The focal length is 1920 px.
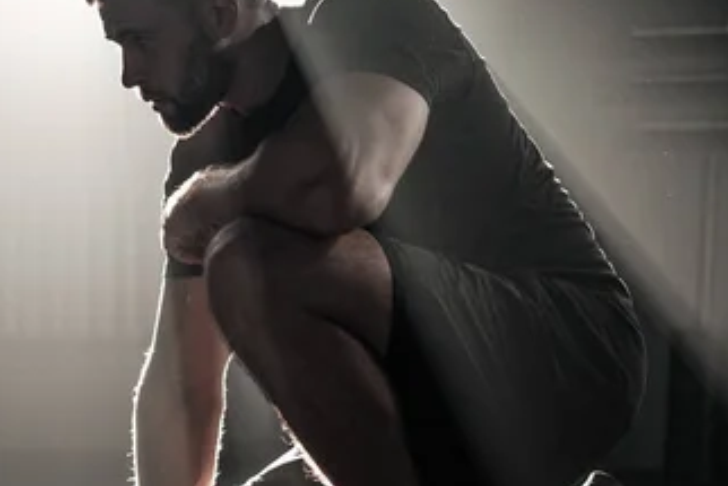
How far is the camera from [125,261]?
15.9ft

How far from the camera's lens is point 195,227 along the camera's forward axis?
5.80 feet

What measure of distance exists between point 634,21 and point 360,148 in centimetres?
295

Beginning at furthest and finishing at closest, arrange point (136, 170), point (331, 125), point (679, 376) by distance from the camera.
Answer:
1. point (136, 170)
2. point (679, 376)
3. point (331, 125)

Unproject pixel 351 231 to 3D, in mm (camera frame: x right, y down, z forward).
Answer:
(-11, -10, 1722)

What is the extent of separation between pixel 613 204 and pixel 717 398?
1.79 ft

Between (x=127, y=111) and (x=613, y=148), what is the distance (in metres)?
1.25

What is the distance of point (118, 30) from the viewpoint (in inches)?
69.4

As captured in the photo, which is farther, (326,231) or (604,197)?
(604,197)

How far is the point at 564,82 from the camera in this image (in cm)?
450

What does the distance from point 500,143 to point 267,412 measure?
8.25 feet

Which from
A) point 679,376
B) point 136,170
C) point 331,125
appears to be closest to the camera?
point 331,125

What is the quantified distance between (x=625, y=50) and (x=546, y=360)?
2705mm

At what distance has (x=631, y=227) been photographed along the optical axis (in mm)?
4398

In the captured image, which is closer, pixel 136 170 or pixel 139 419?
pixel 139 419

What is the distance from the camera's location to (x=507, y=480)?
6.13 ft

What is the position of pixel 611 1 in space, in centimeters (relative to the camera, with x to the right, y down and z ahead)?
(58, -57, 453)

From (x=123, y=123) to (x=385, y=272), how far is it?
323 cm

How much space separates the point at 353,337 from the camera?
1.72 metres

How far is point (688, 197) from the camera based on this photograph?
4389 mm

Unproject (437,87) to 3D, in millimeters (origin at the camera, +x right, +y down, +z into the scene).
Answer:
(67, -142, 1749)

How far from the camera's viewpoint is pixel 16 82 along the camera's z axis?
195 inches

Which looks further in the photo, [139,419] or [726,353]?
[726,353]
